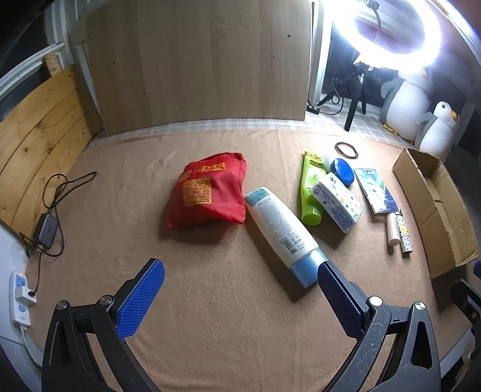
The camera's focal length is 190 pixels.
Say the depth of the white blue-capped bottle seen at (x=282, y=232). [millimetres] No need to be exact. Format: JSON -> {"result_mm": 203}
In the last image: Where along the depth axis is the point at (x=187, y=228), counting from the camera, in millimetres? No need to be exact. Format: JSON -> {"result_mm": 235}
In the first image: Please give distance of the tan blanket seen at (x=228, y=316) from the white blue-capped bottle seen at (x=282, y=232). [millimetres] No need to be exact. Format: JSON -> {"result_mm": 111}
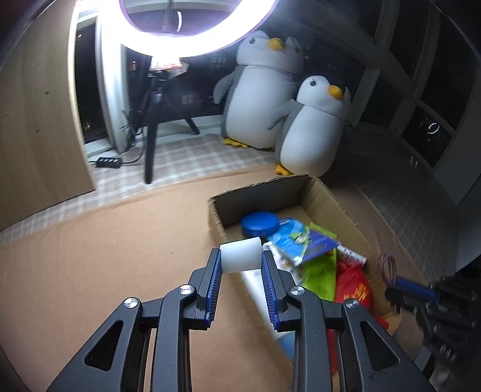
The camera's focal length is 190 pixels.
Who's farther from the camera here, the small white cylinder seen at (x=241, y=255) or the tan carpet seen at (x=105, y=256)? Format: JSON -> {"result": "tan carpet"}
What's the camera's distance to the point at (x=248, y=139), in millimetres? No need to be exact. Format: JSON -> {"result_mm": 385}
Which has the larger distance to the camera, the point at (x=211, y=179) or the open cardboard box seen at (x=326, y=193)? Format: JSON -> {"result": "point at (x=211, y=179)"}
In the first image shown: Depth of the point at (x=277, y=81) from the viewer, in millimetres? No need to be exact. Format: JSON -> {"result_mm": 329}
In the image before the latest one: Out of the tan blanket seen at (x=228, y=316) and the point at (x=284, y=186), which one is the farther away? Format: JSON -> {"result": "point at (x=284, y=186)"}
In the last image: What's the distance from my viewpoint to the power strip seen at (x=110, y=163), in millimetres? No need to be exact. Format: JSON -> {"result_mm": 303}
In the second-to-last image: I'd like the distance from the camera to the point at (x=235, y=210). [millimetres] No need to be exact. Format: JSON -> {"result_mm": 220}
